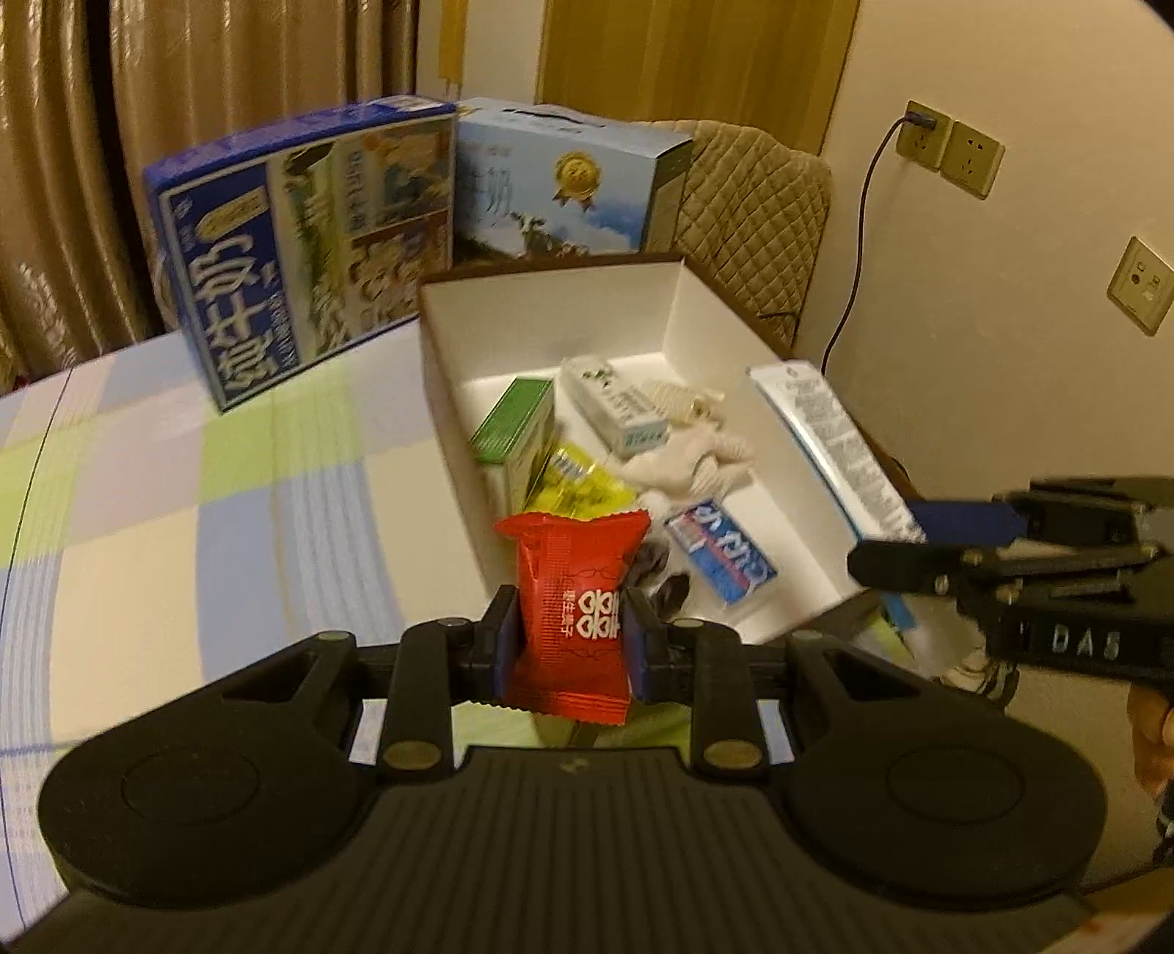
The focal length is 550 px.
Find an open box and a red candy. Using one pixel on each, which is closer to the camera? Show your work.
Open box: at (556, 324), depth ≈ 47.9 cm
Red candy: at (571, 586), depth ≈ 14.5 cm
Depths: 14.5 < 47.9
Answer: red candy
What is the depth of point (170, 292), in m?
0.358
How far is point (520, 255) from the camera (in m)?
0.545
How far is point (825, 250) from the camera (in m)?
0.822
